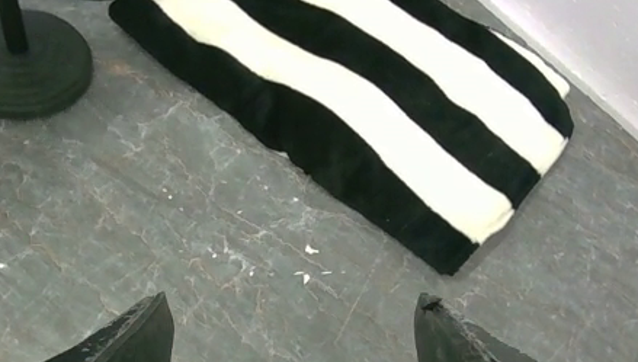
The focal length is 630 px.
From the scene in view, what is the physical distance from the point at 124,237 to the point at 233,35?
0.207 metres

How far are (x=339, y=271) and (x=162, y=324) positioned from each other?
1.172ft

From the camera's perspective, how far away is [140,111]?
0.528m

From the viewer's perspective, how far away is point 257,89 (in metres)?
0.531

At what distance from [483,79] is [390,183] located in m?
0.152

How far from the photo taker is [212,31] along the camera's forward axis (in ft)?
1.834

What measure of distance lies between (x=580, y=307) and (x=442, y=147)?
0.175 metres

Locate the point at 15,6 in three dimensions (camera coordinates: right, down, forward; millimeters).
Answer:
(-228, -130, 475)

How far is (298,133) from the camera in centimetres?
51.3

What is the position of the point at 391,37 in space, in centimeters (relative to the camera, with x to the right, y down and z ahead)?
(6.6, -13.0, 58.9)

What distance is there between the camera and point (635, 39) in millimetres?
629

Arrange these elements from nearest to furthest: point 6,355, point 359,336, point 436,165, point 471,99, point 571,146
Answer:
point 6,355 → point 359,336 → point 436,165 → point 471,99 → point 571,146

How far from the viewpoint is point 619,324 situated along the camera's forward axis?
517 millimetres

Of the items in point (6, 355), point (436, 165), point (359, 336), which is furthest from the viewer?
point (436, 165)

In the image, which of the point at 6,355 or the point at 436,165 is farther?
the point at 436,165

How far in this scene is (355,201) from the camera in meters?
0.512

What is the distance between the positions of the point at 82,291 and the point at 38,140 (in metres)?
0.135

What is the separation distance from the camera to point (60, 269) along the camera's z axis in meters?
0.442

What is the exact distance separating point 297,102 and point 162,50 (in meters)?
0.130

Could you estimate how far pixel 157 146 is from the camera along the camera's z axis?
1.689ft

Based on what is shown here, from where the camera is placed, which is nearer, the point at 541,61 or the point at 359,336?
the point at 359,336

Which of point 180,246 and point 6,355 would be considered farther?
point 180,246

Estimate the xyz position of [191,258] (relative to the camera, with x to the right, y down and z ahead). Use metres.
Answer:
(-0.097, 0.058, 0.468)
